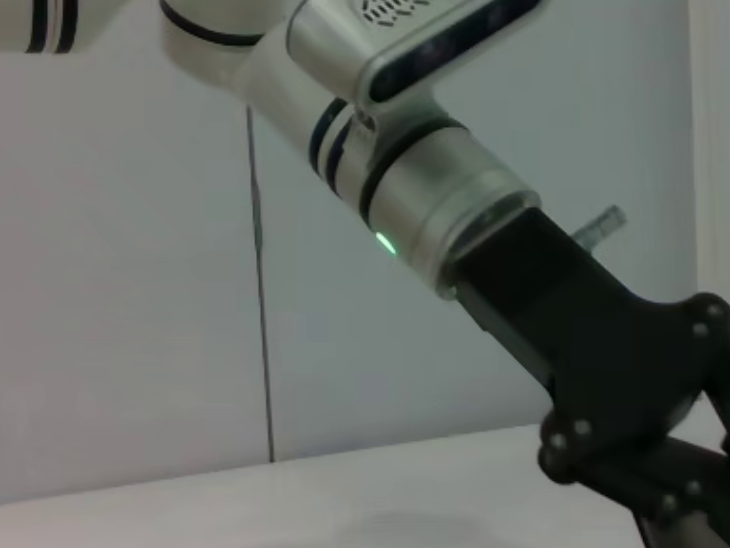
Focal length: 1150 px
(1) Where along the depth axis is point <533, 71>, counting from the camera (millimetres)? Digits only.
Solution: 876
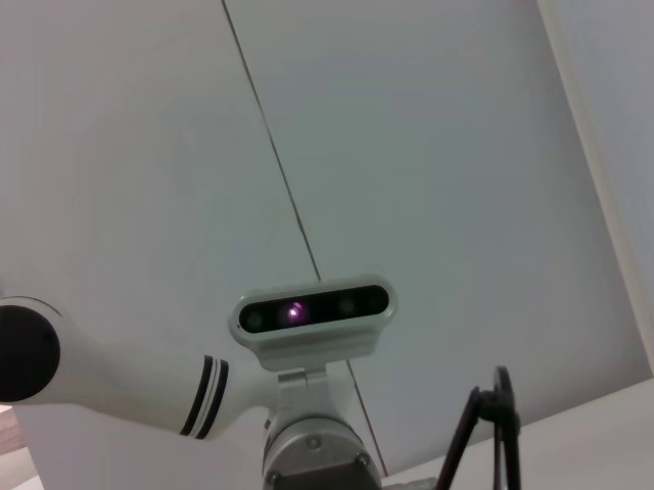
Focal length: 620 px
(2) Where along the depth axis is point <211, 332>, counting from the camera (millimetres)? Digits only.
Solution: 742
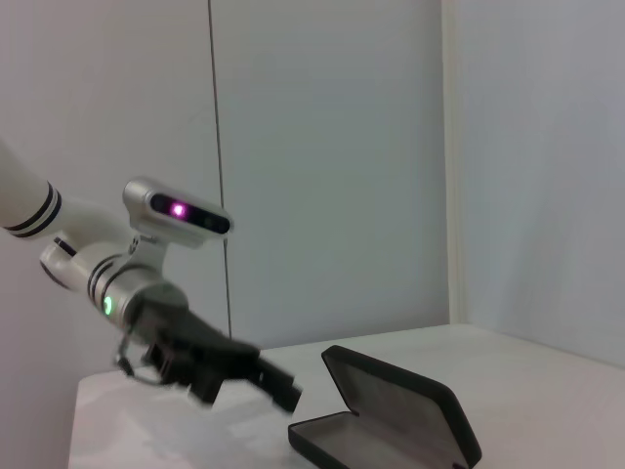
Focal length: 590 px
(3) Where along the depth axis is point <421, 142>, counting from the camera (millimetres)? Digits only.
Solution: 934
